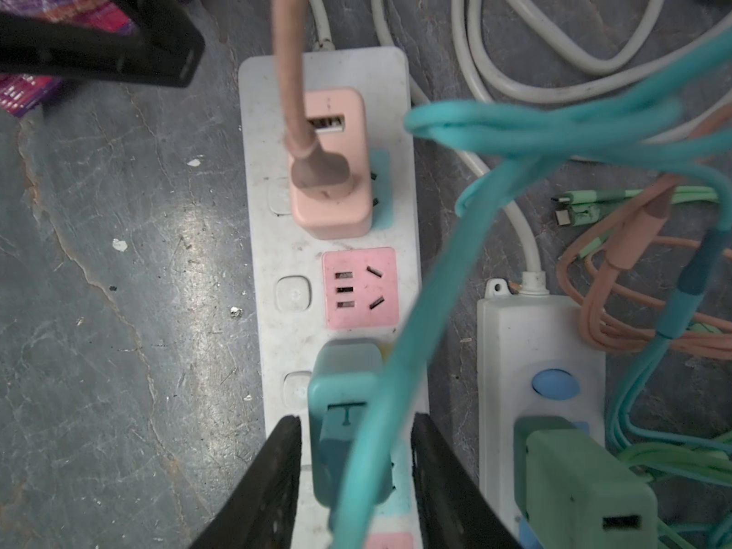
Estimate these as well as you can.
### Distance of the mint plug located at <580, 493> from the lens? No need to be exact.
about 11 cm

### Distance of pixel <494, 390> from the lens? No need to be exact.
about 15 cm

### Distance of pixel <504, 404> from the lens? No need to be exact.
about 15 cm

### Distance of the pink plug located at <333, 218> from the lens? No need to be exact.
about 11 cm

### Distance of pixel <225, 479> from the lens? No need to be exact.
about 18 cm

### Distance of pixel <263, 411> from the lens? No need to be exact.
about 18 cm

